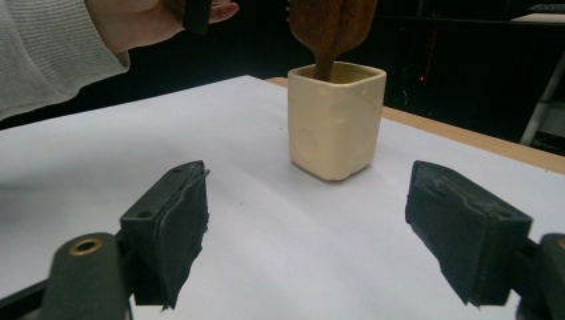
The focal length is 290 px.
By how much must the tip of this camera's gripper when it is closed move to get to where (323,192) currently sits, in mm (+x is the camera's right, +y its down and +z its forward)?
(34, 28, 190)

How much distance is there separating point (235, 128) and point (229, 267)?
26.0cm

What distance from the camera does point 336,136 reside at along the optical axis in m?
0.282

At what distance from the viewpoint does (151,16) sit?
0.266 m

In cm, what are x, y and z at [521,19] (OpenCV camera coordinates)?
(82.2, -48.1, 98.7)

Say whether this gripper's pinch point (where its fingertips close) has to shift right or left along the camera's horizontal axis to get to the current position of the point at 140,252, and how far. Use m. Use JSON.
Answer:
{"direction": "left", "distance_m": 0.041}

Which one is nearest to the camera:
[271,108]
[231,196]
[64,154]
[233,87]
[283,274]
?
[283,274]

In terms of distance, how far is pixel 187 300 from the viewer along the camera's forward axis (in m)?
0.201

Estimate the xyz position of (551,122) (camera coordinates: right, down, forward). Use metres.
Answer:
(1.234, -0.173, 1.320)

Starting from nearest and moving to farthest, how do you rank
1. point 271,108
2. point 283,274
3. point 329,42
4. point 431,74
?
point 283,274 < point 329,42 < point 271,108 < point 431,74

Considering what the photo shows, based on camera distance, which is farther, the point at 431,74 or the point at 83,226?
the point at 431,74

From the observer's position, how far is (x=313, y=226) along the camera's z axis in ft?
0.855

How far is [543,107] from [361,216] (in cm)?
152.7

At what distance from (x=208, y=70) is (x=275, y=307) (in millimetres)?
793

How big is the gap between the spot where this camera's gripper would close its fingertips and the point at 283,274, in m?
0.132

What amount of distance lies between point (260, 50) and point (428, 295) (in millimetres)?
964

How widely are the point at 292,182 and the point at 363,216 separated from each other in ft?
0.286

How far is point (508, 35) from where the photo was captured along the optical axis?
0.918m

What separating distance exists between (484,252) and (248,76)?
2.208 feet

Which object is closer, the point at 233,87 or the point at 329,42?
the point at 329,42

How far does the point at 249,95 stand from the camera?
22.77 inches

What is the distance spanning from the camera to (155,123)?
1.545 ft

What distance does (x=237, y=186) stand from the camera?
0.318m

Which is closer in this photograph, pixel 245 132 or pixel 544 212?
pixel 544 212

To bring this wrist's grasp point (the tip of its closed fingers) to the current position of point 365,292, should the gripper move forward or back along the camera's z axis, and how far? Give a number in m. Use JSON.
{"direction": "forward", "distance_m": 0.090}

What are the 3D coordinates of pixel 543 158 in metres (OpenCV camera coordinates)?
(0.349, -0.002, 0.384)

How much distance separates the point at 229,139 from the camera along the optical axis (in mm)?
417
